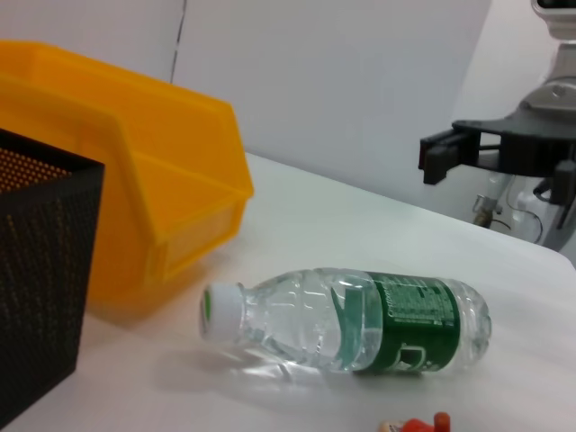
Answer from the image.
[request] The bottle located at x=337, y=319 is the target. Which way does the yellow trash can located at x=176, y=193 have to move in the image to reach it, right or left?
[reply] right
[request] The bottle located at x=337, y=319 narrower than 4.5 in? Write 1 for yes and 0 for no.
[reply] 1
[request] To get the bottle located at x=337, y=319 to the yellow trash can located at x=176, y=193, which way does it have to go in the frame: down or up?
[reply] up
